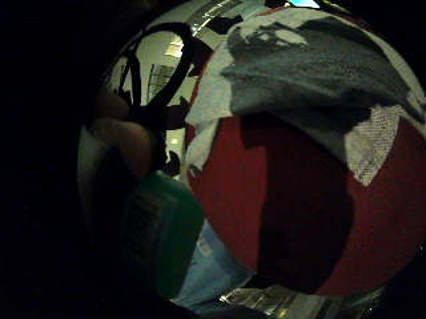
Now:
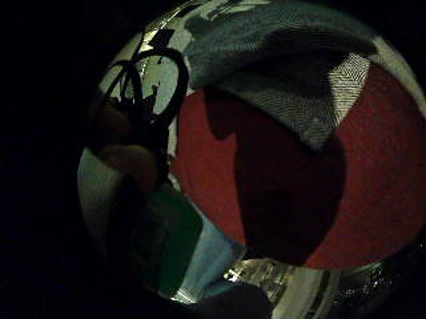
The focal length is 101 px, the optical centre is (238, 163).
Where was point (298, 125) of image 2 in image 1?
[353, 165]
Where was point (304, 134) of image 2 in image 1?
[355, 172]
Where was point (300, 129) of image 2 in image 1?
[352, 168]
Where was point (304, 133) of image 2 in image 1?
[355, 171]
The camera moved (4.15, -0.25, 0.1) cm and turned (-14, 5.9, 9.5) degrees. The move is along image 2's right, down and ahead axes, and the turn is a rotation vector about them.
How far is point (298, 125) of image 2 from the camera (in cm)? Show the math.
In image 1: (353, 165)
Lens distortion: too large to triangulate
Depth by eye: about 4.9 cm
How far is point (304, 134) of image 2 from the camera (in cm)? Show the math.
In image 1: (355, 172)
Lens distortion: too large to triangulate
Depth by eye: about 4.9 cm
